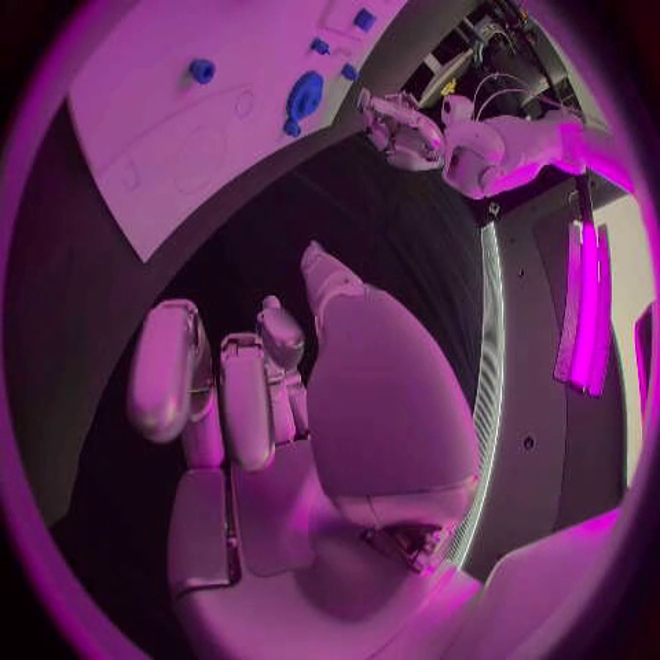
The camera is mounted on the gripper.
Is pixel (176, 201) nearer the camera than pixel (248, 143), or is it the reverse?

Pixel (176, 201)

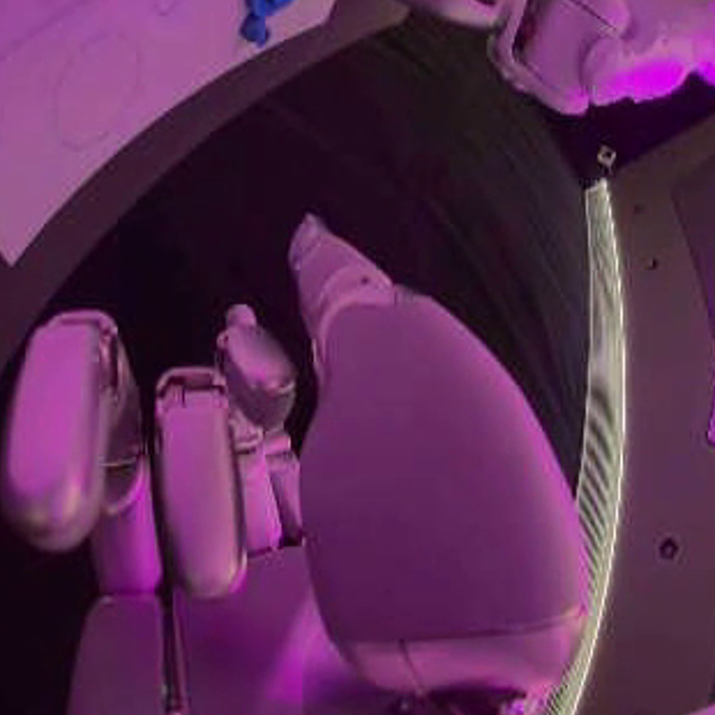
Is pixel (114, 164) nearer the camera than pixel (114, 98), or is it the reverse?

Pixel (114, 98)

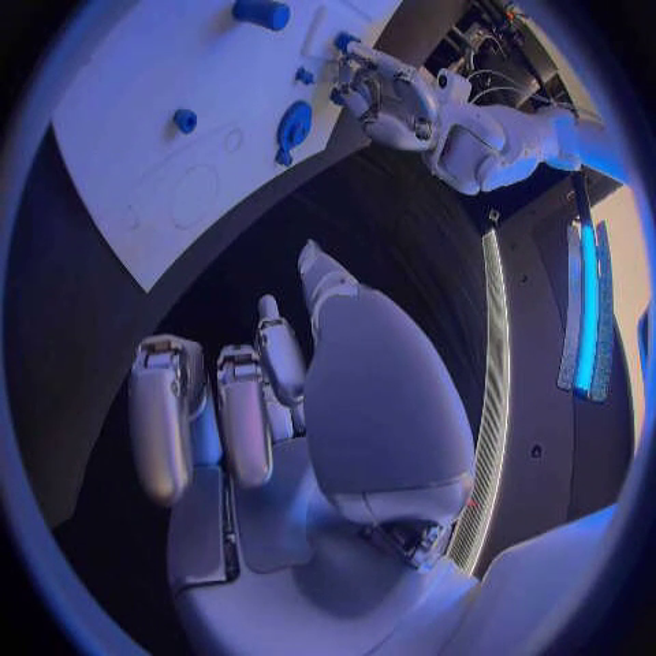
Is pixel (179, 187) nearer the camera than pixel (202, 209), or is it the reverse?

Pixel (179, 187)

